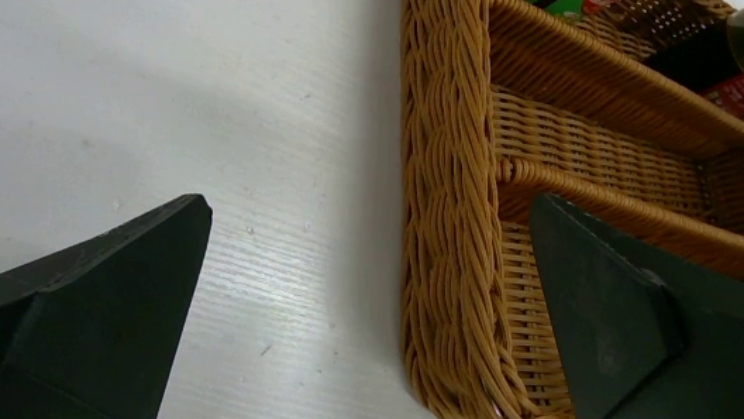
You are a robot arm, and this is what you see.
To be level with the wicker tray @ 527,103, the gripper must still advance 14.3 cm.
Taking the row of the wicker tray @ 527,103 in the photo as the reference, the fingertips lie below it.
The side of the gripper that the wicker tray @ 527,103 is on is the right.
